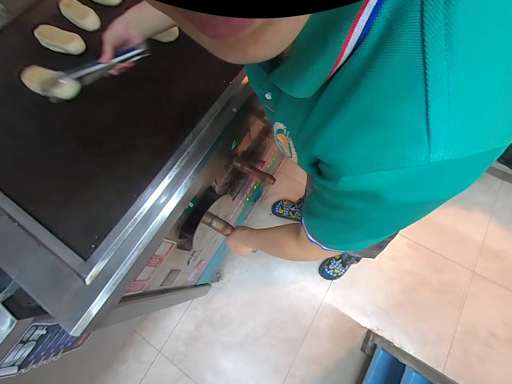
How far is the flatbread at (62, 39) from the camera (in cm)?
59.4
